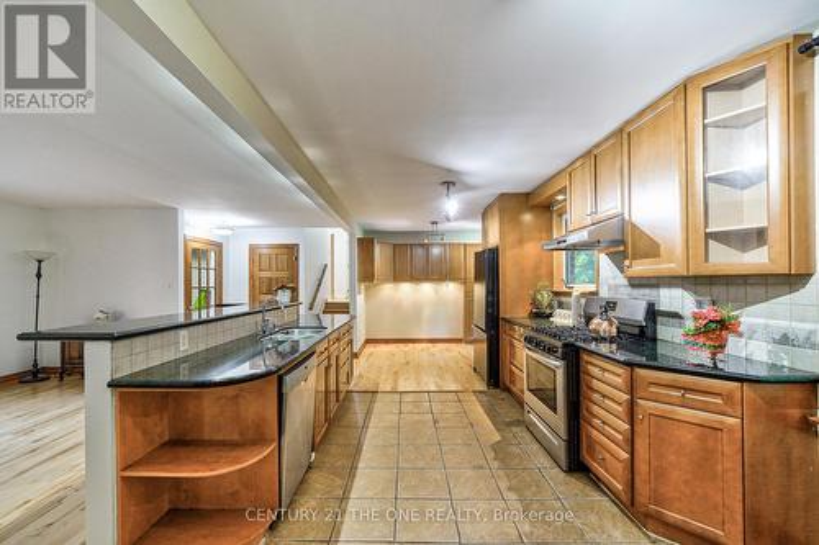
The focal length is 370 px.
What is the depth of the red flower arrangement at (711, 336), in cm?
184.1
